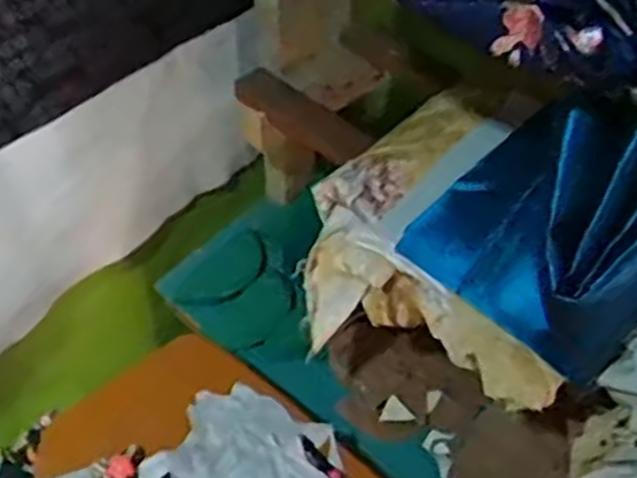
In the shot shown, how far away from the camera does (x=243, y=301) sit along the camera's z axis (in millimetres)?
924

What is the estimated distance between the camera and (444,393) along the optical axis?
823 millimetres

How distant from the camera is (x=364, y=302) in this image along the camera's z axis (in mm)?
666

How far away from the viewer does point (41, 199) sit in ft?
2.782

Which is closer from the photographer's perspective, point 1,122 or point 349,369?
point 1,122

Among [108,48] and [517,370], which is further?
[108,48]

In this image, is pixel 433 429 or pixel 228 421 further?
pixel 433 429

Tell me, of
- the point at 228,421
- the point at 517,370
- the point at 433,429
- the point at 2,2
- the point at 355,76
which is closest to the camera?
the point at 517,370

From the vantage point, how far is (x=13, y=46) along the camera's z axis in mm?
680

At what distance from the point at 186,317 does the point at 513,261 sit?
48.6 cm

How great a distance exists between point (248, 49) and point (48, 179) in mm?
258

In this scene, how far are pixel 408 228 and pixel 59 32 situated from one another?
14.00 inches

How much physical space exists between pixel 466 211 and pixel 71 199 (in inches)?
18.21

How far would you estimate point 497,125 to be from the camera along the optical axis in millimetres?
633

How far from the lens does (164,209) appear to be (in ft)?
3.136

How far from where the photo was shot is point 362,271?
649mm

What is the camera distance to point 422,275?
2.006 feet

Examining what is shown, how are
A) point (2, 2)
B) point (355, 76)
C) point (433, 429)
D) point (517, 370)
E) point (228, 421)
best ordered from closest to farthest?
point (517, 370) → point (2, 2) → point (228, 421) → point (433, 429) → point (355, 76)

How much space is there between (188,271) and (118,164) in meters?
0.159

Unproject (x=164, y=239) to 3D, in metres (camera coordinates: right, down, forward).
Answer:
(-0.198, 0.001, 1.031)

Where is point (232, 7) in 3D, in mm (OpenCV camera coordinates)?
(-87, -236, 810)

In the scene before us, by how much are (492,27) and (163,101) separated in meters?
0.501

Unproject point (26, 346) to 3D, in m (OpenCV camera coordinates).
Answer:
(-0.380, 0.140, 1.049)
